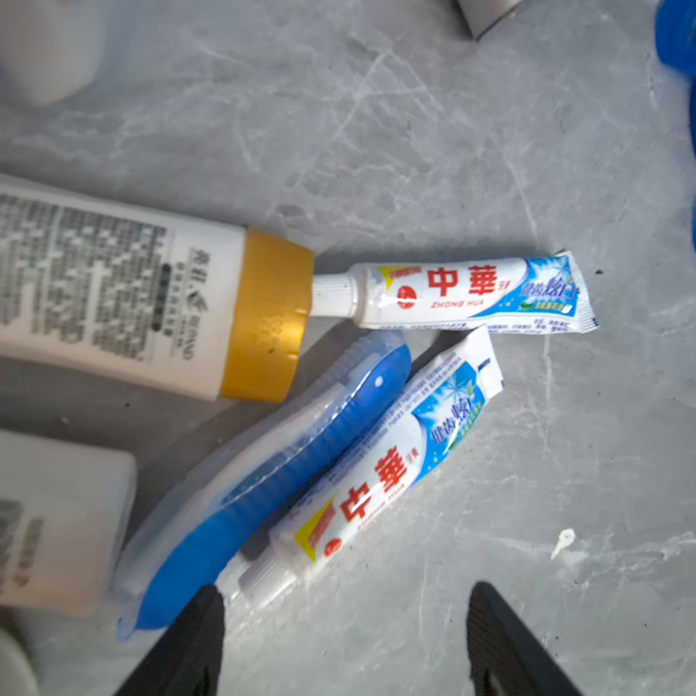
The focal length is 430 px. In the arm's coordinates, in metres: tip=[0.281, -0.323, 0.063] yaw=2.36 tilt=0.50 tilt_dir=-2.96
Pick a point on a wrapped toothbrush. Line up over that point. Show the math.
Wrapped toothbrush: at (279, 478)
Spot straight below the gripper: (319, 547)
Offset right in the image ~ -0.010 m
Offset up in the image ~ 0.018 m
Image right, in the arm's axes = (cos(yaw), sin(yaw)) = (cos(2.36), sin(2.36)) = (-0.710, 0.704)
Image up, in the arm's axes = (-sin(yaw), cos(yaw)) = (-0.704, -0.710)
Move = offset right * image right + offset up * image up = -0.010 * (-0.710, 0.704) + 0.018 * (-0.704, -0.710) = (-0.006, -0.020) m
Goal = tip + move = (0.281, -0.323) + (-0.006, -0.020) = (0.275, -0.343) m
Distance to move = sqrt((-0.006)**2 + (-0.020)**2) = 0.021 m
Lined up to begin with (within 0.02 m)? 0.021 >= 0.02, so no
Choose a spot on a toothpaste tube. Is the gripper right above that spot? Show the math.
Toothpaste tube: at (380, 478)
Spot straight below the gripper: (319, 547)
Offset right in the image ~ 0.020 m
Offset up in the image ~ 0.015 m
Image right, in the arm's axes = (cos(yaw), sin(yaw)) = (cos(2.36), sin(2.36)) = (-0.710, 0.704)
Image up, in the arm's axes = (-sin(yaw), cos(yaw)) = (-0.704, -0.710)
Move = offset right * image right + offset up * image up = 0.020 * (-0.710, 0.704) + 0.015 * (-0.704, -0.710) = (-0.025, 0.003) m
Goal = tip + move = (0.281, -0.323) + (-0.025, 0.003) = (0.256, -0.320) m
Distance to move = sqrt((-0.025)**2 + 0.003**2) = 0.025 m
Lined up (within 0.02 m)? 0.025 >= 0.02, so no
